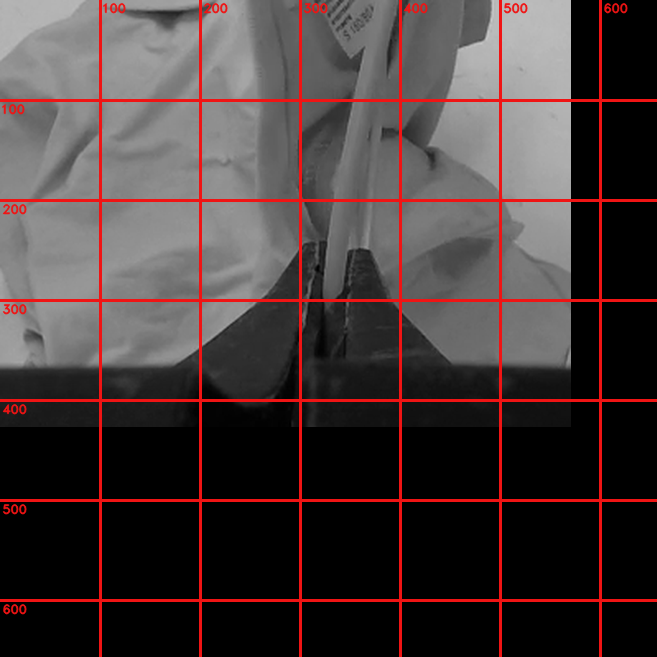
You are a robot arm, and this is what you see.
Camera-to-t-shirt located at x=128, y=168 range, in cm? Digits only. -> 40.9
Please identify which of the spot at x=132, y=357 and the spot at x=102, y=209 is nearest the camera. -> spot at x=132, y=357
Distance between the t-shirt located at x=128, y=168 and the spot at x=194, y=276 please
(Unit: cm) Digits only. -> 8.7
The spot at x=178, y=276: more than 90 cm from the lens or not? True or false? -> False.
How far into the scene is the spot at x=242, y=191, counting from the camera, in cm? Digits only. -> 40.4
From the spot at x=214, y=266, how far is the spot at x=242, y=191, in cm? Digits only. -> 5.4
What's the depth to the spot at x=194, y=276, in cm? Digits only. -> 37.0
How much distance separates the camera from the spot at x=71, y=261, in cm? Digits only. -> 37.2
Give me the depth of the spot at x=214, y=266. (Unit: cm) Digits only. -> 37.5
